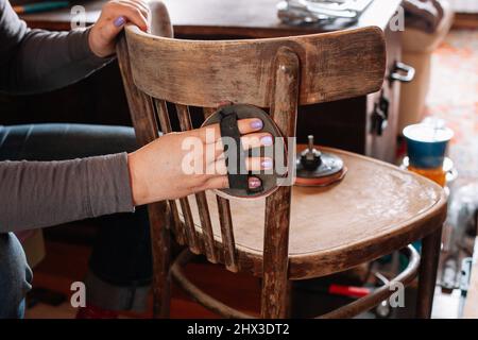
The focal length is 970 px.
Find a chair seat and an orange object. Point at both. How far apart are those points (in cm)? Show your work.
Chair seat: pixel (340, 218), depth ≈ 161.4 cm
Orange object: pixel (431, 174), depth ≈ 216.1 cm
Difference across the image ≈ 27.1 cm
Depth difference = 216.1 − 161.4 = 54.7 cm
Distance = √(difference across the image² + depth difference²) = √(27.1² + 54.7²) = 61.0 cm
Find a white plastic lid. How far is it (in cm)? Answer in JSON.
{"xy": [428, 133], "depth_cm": 216.8}
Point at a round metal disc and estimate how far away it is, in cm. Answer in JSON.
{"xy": [323, 169], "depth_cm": 172.7}
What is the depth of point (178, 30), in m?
1.919
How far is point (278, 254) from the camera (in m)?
1.455
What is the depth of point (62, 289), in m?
2.230
